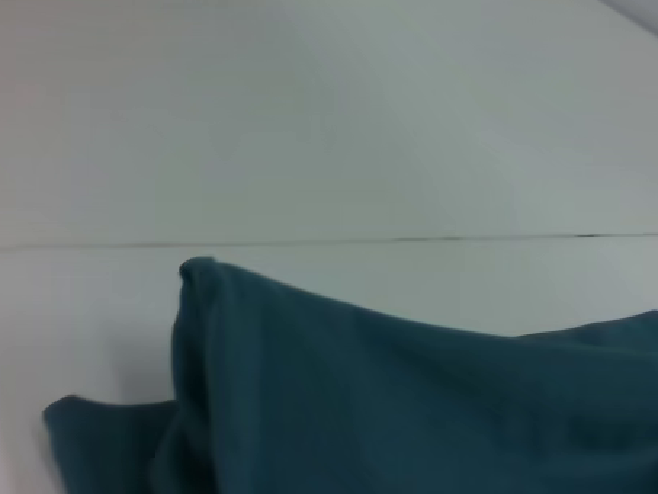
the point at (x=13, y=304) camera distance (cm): 34.9
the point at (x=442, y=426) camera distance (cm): 35.7
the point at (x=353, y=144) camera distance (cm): 57.5
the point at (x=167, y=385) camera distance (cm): 33.9
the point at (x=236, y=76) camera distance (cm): 61.0
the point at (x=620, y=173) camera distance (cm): 67.5
